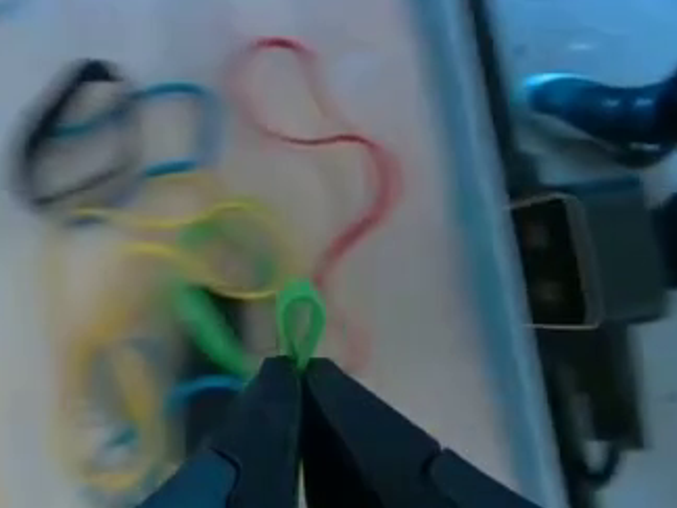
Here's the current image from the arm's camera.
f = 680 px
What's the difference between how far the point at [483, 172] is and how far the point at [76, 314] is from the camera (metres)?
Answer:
approx. 0.040 metres
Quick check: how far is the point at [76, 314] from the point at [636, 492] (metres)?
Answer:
approx. 0.247 metres
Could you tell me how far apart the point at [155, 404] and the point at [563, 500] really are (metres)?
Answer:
approx. 0.149 metres
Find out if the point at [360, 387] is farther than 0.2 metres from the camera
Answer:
no
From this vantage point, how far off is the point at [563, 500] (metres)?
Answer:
approx. 0.255 metres
